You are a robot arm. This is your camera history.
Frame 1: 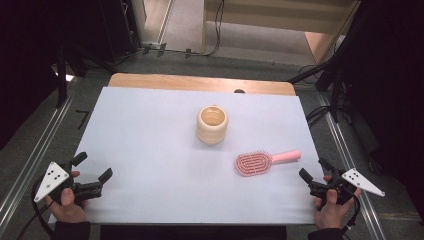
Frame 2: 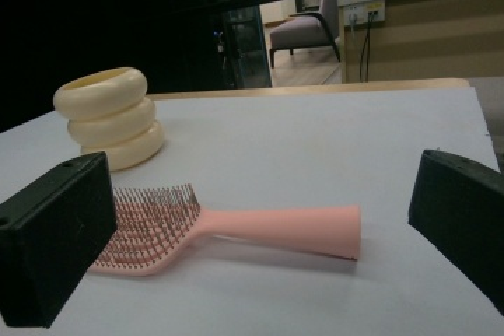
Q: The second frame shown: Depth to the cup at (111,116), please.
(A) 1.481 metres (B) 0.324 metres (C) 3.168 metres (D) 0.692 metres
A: (B)
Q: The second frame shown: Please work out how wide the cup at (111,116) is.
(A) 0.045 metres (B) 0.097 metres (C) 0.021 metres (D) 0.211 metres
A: (B)
